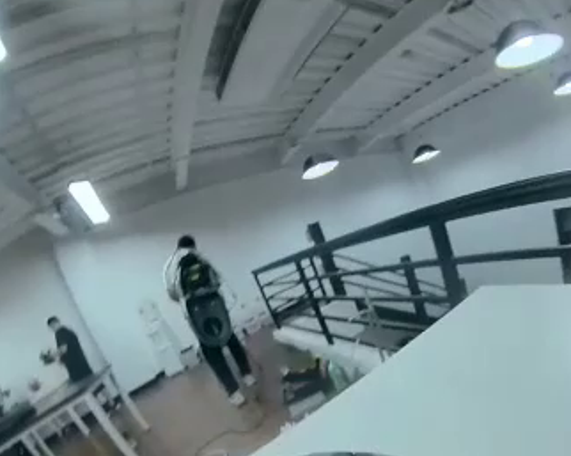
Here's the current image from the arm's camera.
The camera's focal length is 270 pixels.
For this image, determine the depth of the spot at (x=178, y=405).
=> 265 cm
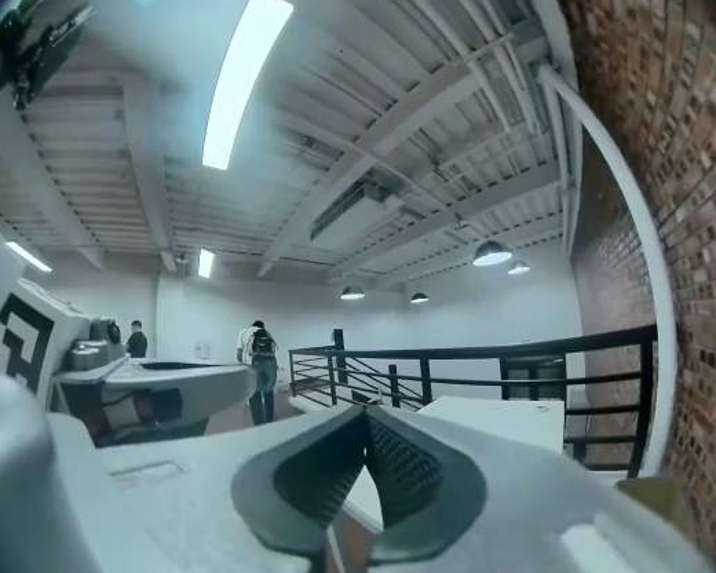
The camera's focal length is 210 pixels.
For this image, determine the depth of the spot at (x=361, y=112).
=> 157 cm
